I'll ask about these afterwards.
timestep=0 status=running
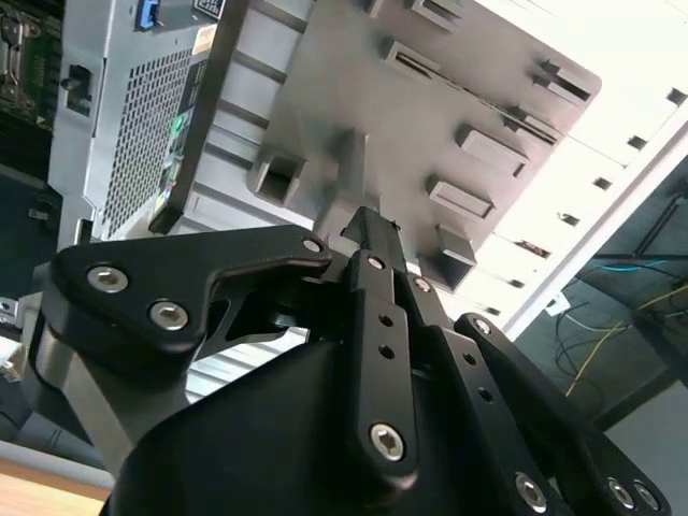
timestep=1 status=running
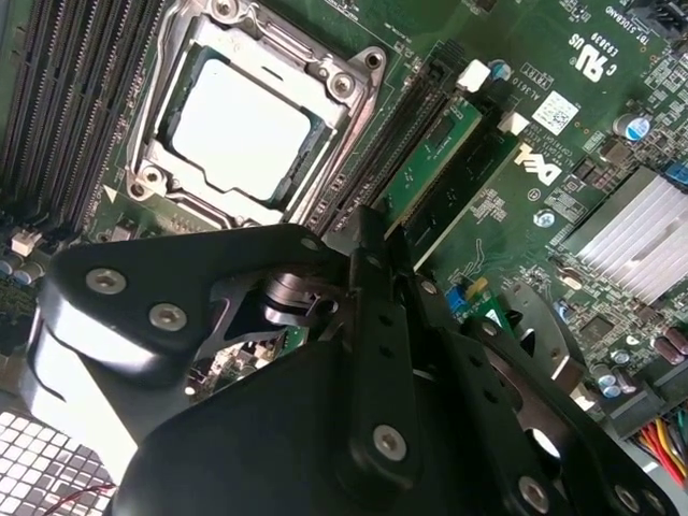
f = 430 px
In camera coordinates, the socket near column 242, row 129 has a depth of 15.8 cm.
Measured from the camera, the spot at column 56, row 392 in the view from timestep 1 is 7.9 cm away.
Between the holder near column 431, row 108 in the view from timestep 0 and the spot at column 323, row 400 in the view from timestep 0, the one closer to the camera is the spot at column 323, row 400 in the view from timestep 0.
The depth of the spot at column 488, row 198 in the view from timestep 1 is 17.3 cm.
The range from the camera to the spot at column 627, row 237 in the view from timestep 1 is 16.5 cm.
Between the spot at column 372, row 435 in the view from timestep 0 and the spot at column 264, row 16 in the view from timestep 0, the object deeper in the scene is the spot at column 264, row 16 in the view from timestep 0.
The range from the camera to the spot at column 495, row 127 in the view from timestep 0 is 33.4 cm.
